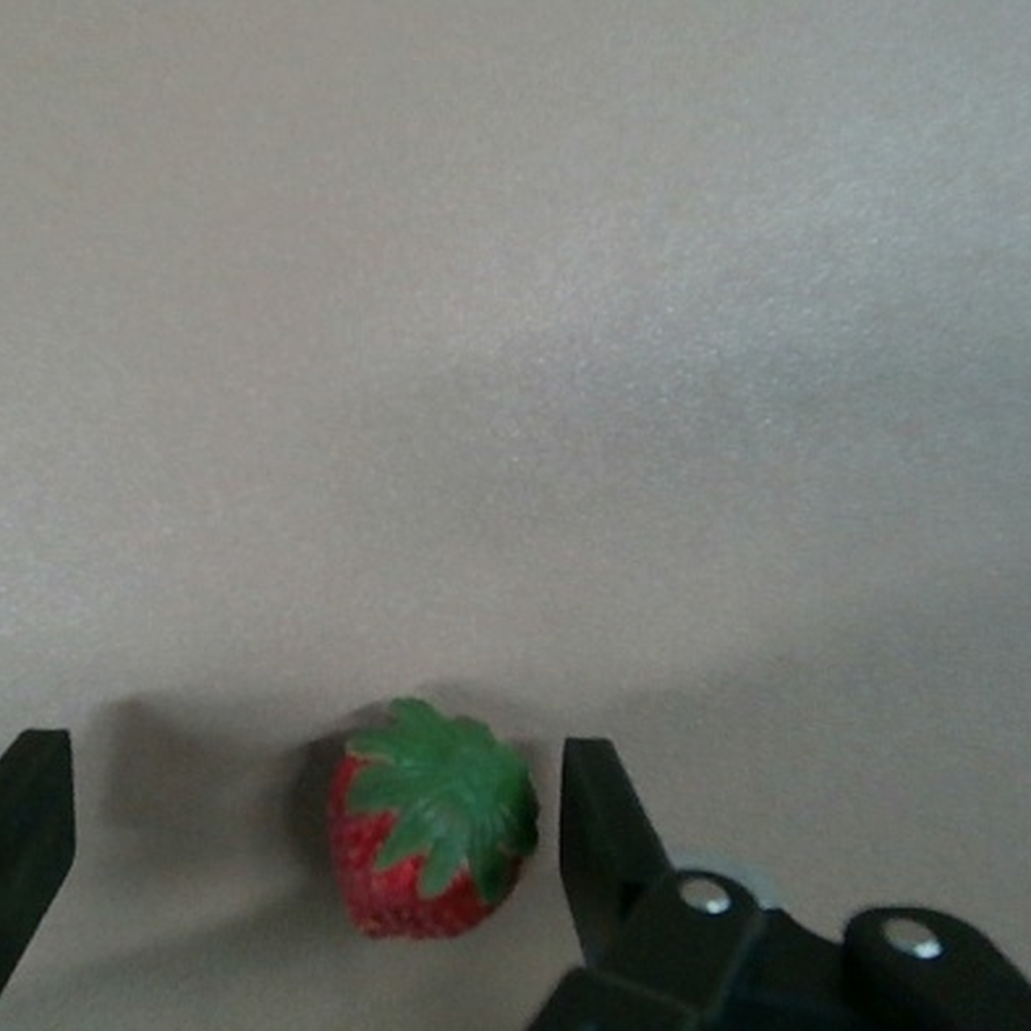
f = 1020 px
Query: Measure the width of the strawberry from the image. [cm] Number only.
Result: 2.8
